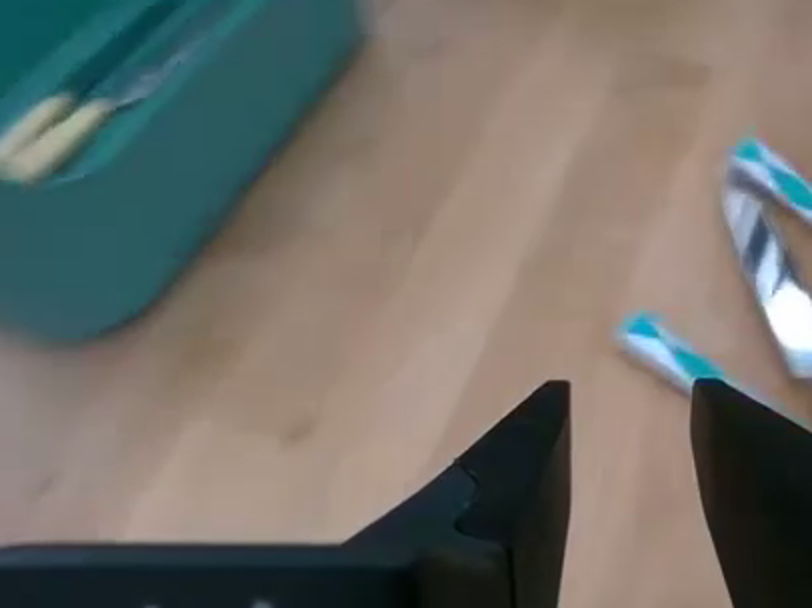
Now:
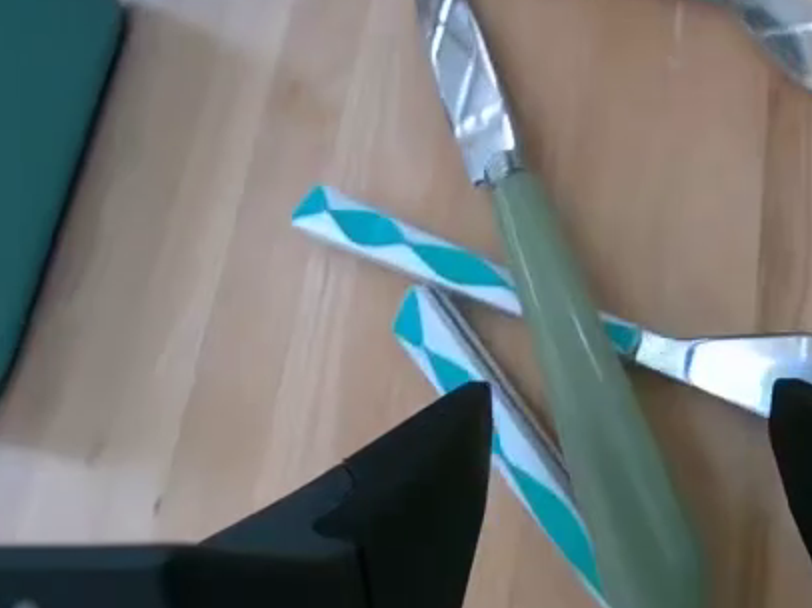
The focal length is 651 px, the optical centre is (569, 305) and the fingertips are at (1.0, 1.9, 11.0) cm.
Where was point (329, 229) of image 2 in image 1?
[662, 354]
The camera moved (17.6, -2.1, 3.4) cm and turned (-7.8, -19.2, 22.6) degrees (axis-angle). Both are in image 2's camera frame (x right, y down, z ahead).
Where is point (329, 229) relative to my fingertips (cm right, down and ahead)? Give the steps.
Same point in image 1: (662, 354)
Lens distortion: small
Corrected for the turn = (662, 354) rotated by (7.8, 19.2, -22.6) degrees = (896, 177)
Parallax in x = 896 - 329 = 567 px
Pixels from centre = 896 - 569 = 327 px
Depth = (focal length × move right - pixels from centre × move ahead) / parallax = (651 × 17.6 - 327 × 3.4) / 567 = (11457.6 - 1111.8) / 567 = 10345.8 / 567 = 18.2 cm
Right of the camera = (x - centre x) × depth / focal length = (329 - 569) × 18.2 / 651 = -6.7 cm
Down from the camera = (y - centre y) × depth / focal length = (229 - 305) × 18.2 / 651 = -2.1 cm
From the fingertips = (right, down, depth) - fingertips = (-6.7, -2.1, 18.2) - (1.0, 1.9, 11.0) = (-7.7, -4.0, 7.2) cm
Is that point where the fingertips would close? no
